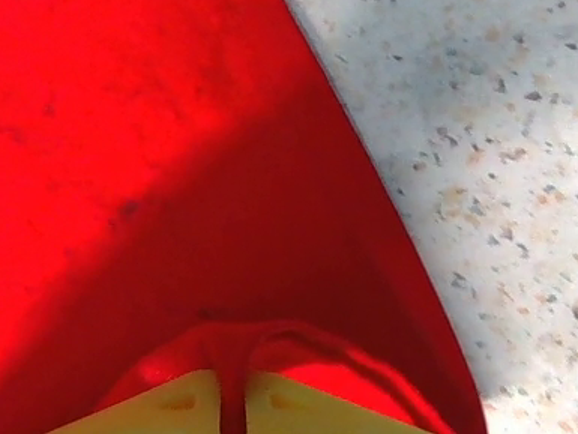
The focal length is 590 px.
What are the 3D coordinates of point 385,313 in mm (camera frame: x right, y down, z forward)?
(23, 23, 147)

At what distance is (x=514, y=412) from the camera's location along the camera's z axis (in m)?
0.147

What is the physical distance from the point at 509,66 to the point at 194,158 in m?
0.079

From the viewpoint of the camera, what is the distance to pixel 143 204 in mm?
162

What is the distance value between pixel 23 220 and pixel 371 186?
10.7 centimetres

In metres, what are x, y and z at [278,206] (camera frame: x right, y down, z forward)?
(-0.003, -0.003, 0.151)

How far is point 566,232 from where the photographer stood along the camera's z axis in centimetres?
13.5

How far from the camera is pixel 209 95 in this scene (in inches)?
5.90

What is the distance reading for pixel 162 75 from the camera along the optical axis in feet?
0.499

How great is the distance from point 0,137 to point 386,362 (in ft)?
0.420

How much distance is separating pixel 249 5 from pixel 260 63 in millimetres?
15

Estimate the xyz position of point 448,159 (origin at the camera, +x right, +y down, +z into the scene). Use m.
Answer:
(0.036, -0.013, 0.139)

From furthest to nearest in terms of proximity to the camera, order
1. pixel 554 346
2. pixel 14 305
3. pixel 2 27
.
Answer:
pixel 14 305 > pixel 2 27 > pixel 554 346

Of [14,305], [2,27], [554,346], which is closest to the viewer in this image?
[554,346]

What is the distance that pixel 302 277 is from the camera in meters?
0.152

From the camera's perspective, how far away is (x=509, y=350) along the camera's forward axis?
144mm

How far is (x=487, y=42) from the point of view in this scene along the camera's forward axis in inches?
5.17

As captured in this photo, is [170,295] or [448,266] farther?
[170,295]

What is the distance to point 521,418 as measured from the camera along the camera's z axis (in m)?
0.147

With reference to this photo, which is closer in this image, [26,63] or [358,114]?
[358,114]

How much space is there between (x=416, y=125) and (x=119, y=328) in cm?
10.1

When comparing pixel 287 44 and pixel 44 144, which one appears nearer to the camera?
pixel 287 44

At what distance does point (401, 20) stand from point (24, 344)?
0.487 feet
